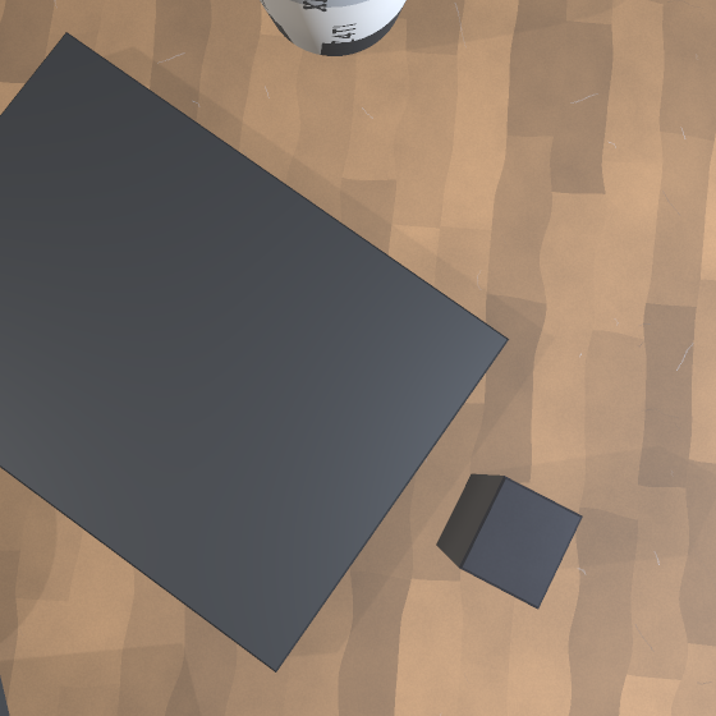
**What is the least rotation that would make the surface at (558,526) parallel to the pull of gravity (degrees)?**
90

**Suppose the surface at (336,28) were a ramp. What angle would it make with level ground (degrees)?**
81

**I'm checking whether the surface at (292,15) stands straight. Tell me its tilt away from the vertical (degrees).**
9

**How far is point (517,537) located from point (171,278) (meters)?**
0.162

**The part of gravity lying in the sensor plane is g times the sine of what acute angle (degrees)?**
7

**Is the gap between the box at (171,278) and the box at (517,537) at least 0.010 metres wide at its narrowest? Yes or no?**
Yes.

